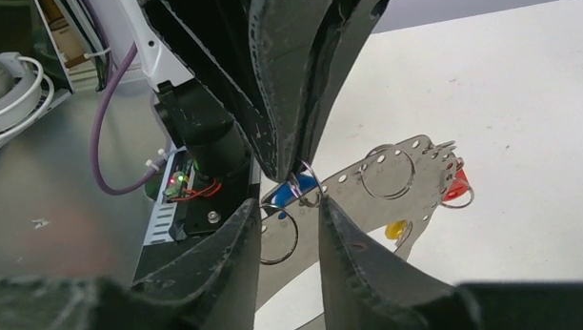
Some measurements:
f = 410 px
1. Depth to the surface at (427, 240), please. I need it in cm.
37.6 centimeters
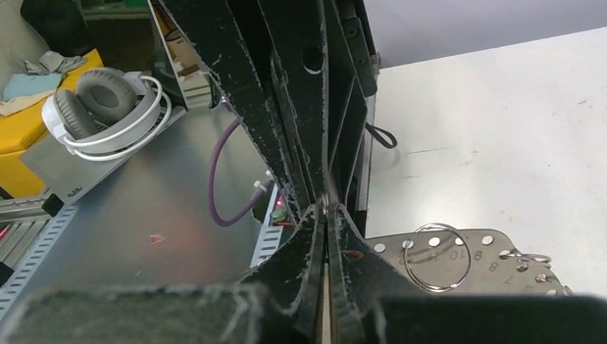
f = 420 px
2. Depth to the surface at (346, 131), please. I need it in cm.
18.2 centimeters
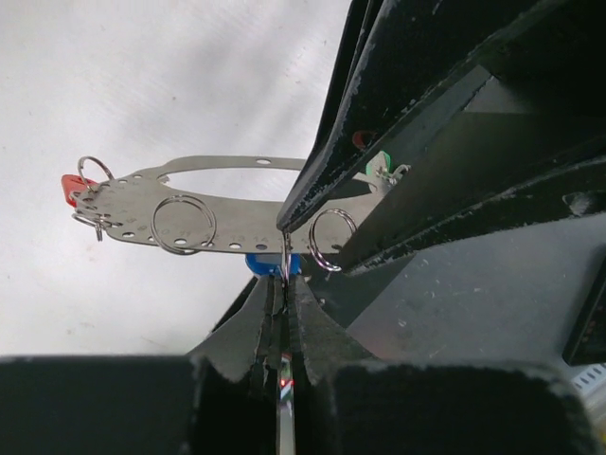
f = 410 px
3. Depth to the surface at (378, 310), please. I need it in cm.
44.5 centimeters
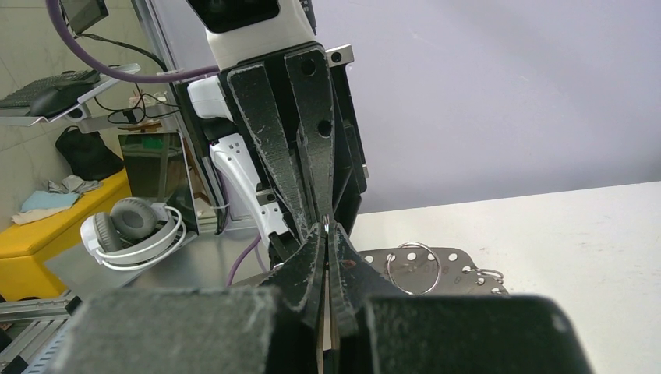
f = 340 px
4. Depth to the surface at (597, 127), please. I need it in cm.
68.9 centimeters
